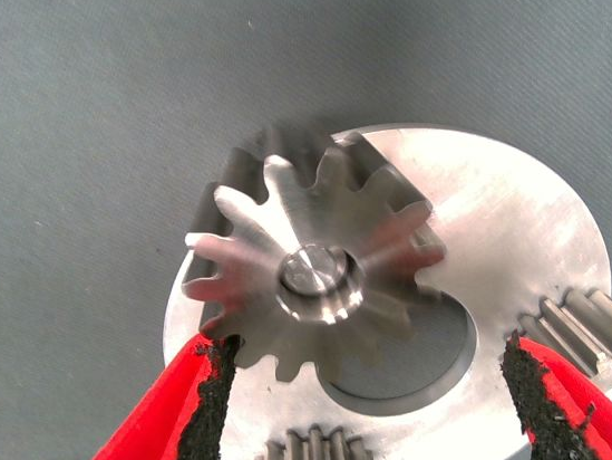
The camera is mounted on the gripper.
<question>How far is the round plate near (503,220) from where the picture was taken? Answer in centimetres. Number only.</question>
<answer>11.3</answer>
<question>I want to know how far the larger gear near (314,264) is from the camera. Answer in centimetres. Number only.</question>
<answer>9.1</answer>
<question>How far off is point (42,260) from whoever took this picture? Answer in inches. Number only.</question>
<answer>4.7</answer>
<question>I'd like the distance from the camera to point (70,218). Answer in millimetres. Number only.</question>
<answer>116</answer>
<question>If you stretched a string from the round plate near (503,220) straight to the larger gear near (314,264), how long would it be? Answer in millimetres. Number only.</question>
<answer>56</answer>
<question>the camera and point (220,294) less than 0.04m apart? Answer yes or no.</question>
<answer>No.</answer>
